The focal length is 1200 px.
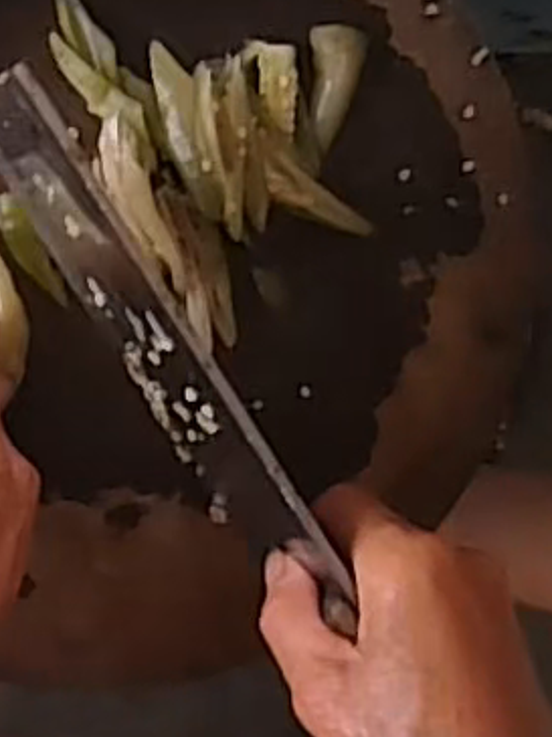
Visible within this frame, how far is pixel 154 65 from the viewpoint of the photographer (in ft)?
1.538

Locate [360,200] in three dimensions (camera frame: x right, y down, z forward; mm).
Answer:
(34, -68, 499)

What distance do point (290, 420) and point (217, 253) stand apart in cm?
7.4

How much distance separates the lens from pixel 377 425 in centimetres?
49.5

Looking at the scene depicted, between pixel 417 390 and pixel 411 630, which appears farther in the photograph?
pixel 417 390

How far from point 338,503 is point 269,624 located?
0.044m

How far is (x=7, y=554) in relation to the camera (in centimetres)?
37.3

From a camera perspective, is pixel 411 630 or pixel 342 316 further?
pixel 342 316

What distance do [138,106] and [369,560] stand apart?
209 mm

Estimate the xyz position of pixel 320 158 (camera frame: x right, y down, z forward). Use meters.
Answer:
(0.017, -0.084, 0.489)

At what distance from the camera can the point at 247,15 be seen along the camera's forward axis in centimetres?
48.7

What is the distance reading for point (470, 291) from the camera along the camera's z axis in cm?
50.4

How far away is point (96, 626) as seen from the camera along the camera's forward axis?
0.467m

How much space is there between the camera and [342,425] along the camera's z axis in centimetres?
49.3

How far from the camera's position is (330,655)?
0.352 metres

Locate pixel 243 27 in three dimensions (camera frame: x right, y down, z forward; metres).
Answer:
(-0.014, -0.136, 0.486)

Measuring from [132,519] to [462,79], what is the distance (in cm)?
22.4

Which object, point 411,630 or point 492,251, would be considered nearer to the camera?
point 411,630

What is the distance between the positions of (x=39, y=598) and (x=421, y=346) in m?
0.185

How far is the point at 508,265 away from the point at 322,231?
0.258 feet

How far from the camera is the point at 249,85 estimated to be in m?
0.475
